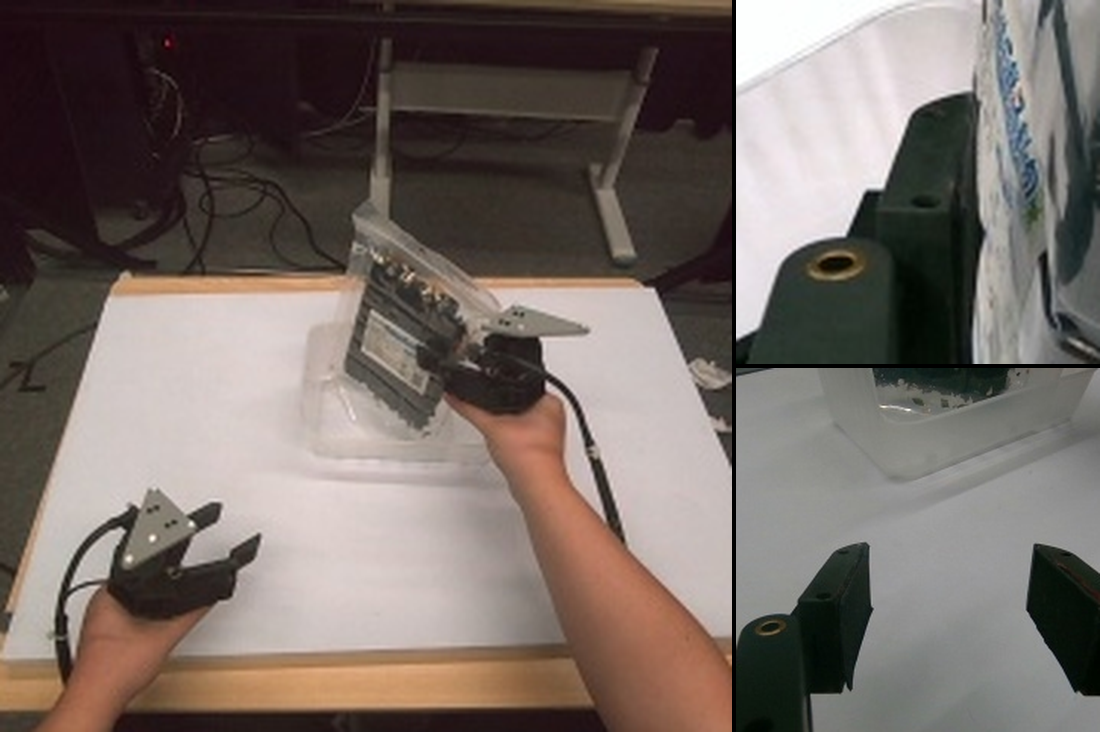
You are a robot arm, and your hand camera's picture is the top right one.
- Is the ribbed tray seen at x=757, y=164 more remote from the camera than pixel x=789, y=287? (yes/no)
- Yes.
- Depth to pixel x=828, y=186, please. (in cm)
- About 25.3 cm.
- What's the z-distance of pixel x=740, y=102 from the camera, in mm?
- About 223 mm.
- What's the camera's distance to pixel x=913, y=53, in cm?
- About 24.8 cm.
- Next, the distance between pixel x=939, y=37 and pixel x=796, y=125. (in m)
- About 0.057 m.
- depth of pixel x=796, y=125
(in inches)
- About 9.3 in.
